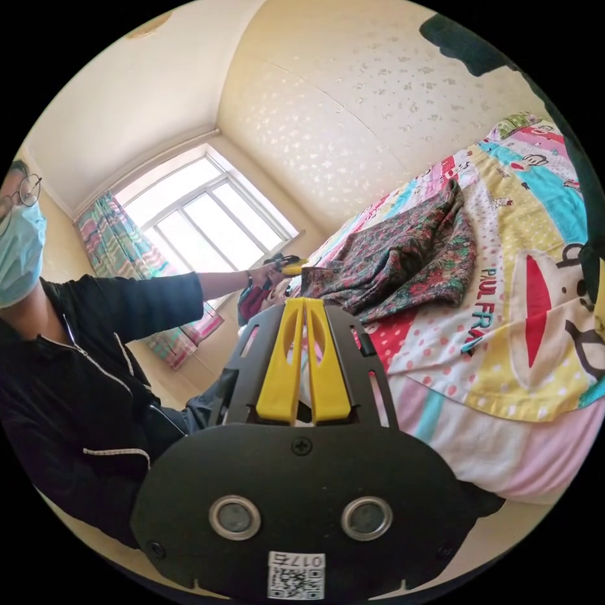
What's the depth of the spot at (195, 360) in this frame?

Maybe 172.5 cm.

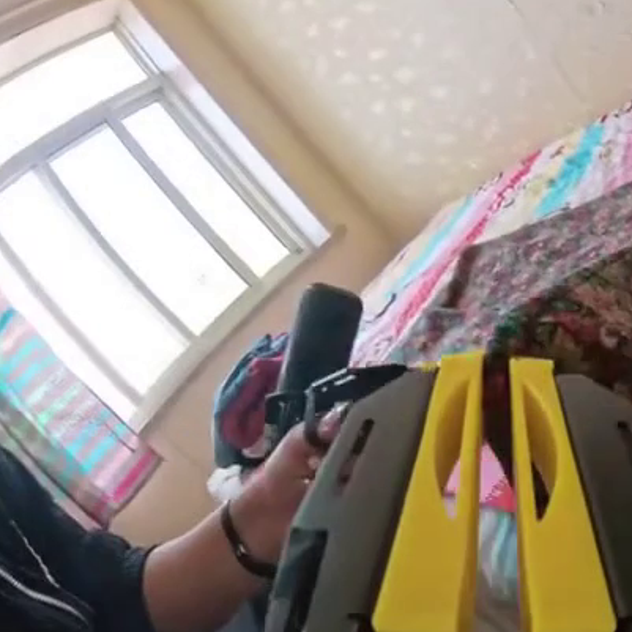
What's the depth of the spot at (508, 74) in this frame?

Maybe 166.5 cm.

